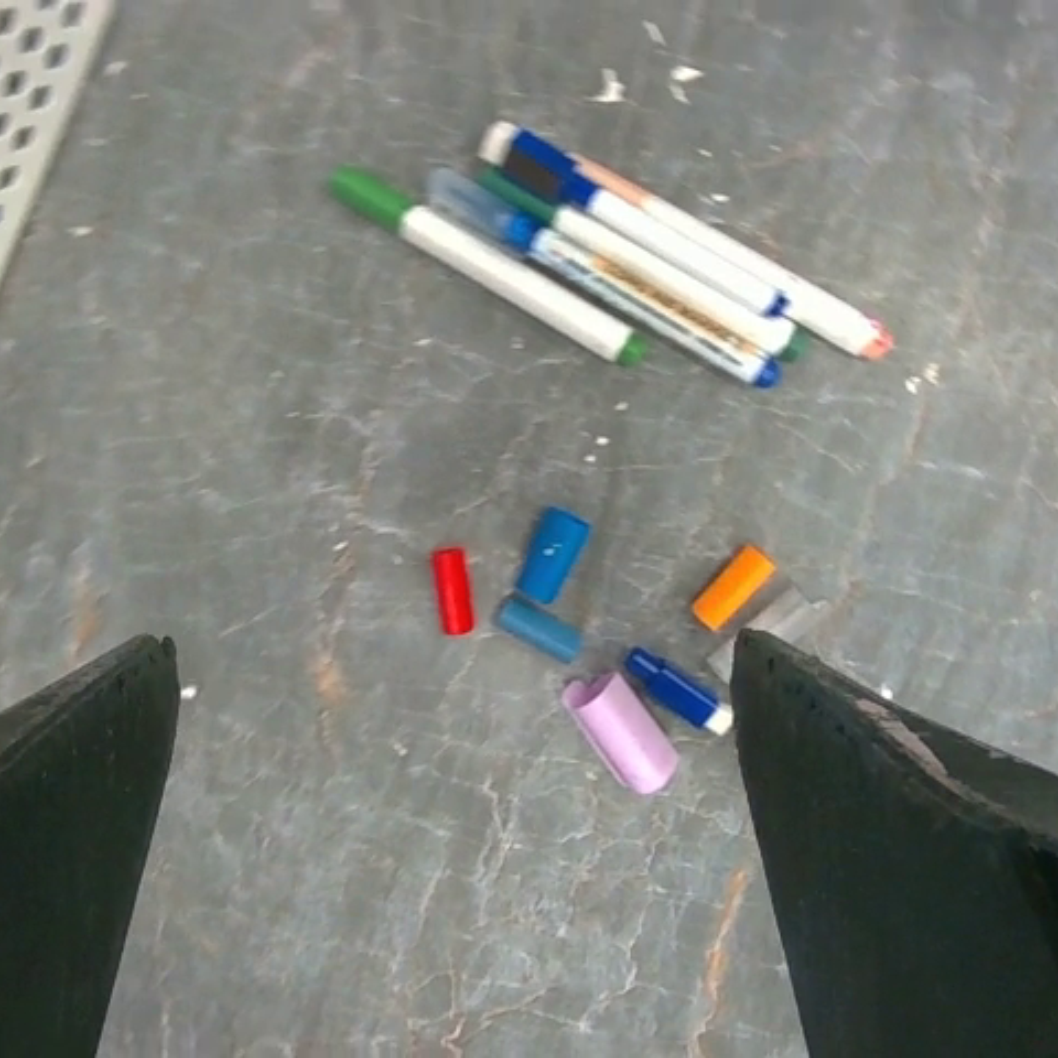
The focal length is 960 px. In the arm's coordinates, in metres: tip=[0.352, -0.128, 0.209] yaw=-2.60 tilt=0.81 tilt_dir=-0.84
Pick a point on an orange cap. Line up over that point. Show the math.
Orange cap: pixel (737, 585)
Spot straight below the gripper: (558, 538)
Error right in the picture: about 0.060 m
Error up in the picture: about -0.016 m
Picture right, in the arm's axes = (cos(yaw), sin(yaw)) = (cos(-2.60), sin(-2.60)) = (-0.857, -0.516)
Picture up, in the arm's axes = (-sin(yaw), cos(yaw)) = (0.516, -0.857)
Move = error right * picture right + error up * picture up = 0.060 * (-0.857, -0.516) + (-0.016) * (0.516, -0.857) = (-0.060, -0.017) m
New position = tip + move = (0.352, -0.128) + (-0.060, -0.017) = (0.292, -0.145) m
Distance to move = sqrt((-0.060)^2 + (-0.017)^2) = 0.062 m
Lined up to begin with (within 0.02 m)? 0.062 >= 0.02, so no
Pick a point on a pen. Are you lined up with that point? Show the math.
Pen: pixel (450, 243)
Spot straight below the gripper: (558, 538)
Error right in the picture: about -0.037 m
Error up in the picture: about 0.100 m
Picture right, in the arm's axes = (cos(yaw), sin(yaw)) = (cos(-2.60), sin(-2.60)) = (-0.857, -0.516)
Picture up, in the arm's axes = (-sin(yaw), cos(yaw)) = (0.516, -0.857)
Move = error right * picture right + error up * picture up = -0.037 * (-0.857, -0.516) + 0.100 * (0.516, -0.857) = (0.083, -0.067) m
New position = tip + move = (0.352, -0.128) + (0.083, -0.067) = (0.435, -0.195) m
Distance to move = sqrt(0.083^2 + (-0.067)^2) = 0.107 m
Lined up (within 0.02 m)? 0.107 >= 0.02, so no
